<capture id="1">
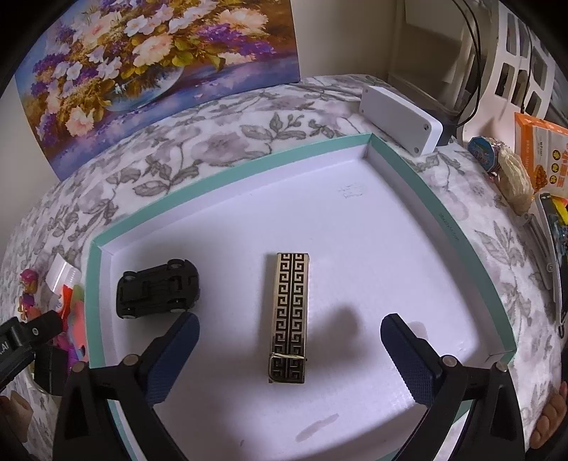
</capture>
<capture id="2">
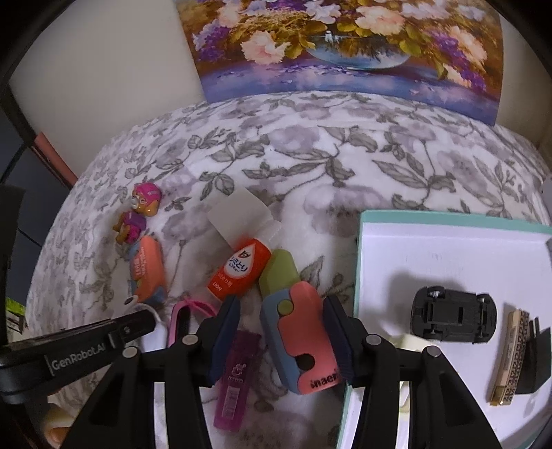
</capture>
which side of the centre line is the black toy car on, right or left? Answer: right
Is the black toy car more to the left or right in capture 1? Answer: left
